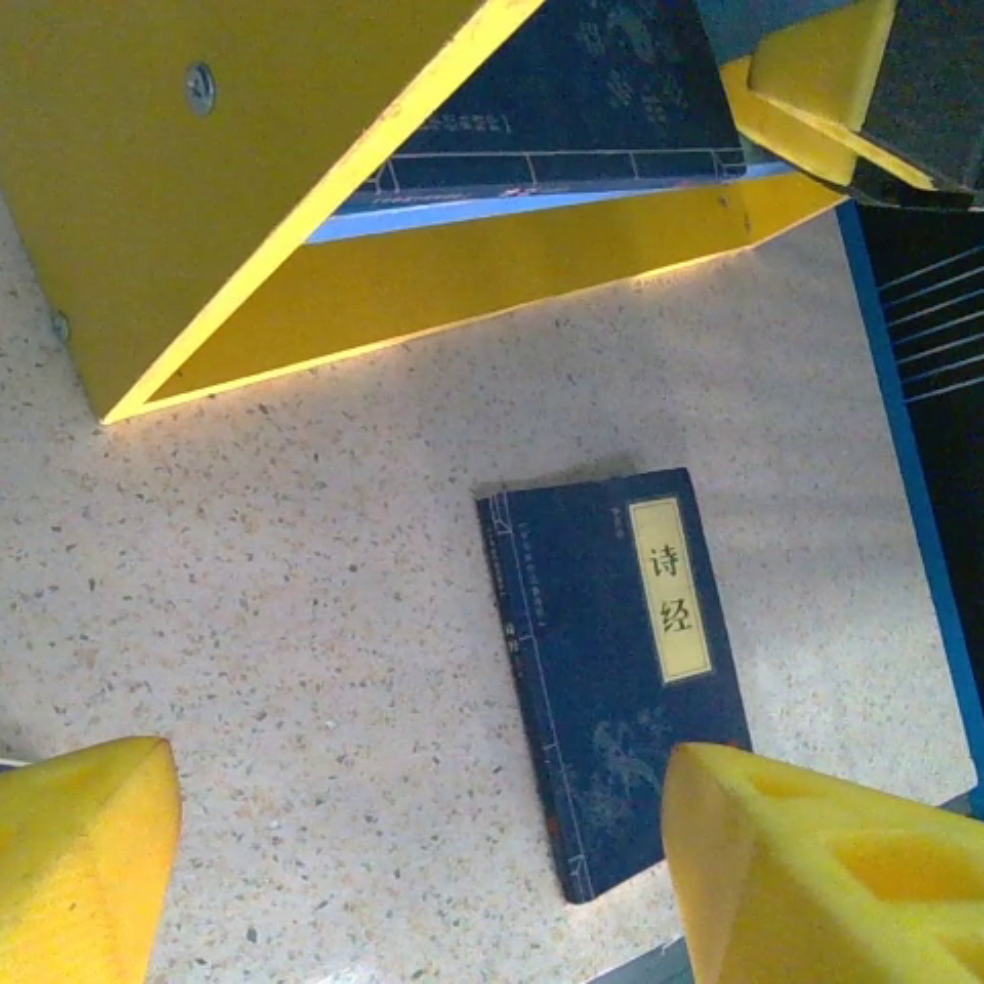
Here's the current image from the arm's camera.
[request] Side offset from my fingertips to the book seen at <605, 589>?
a. left: 9.2 cm b. right: 9.2 cm
[reply] b. right: 9.2 cm
[request] Horizontally speaking, is the yellow label seen at <657, 521> right of the tool tip?
a. Yes b. No
[reply] a. Yes
[request] In gripper-forward terms, how far away is the yellow label seen at <657, 521> from the tips?
a. 5.0 cm b. 16.4 cm c. 29.7 cm d. 9.1 cm
[reply] c. 29.7 cm
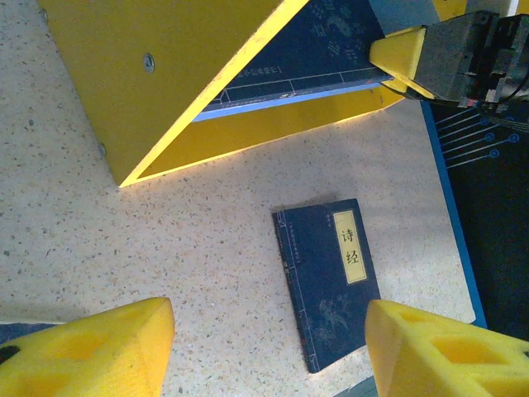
[request] Side offset from my fingertips to the book seen at <326, 255>?
a. right: 7.1 cm b. left: 7.1 cm
[reply] a. right: 7.1 cm
[request] Horizontally speaking, is the yellow label seen at <344, 219> right of the tool tip?
a. Yes b. No
[reply] a. Yes
[request] In gripper-forward terms, how far away is the yellow label seen at <344, 219> from the tips?
a. 19.2 cm b. 12.3 cm c. 7.9 cm d. 29.9 cm
[reply] d. 29.9 cm
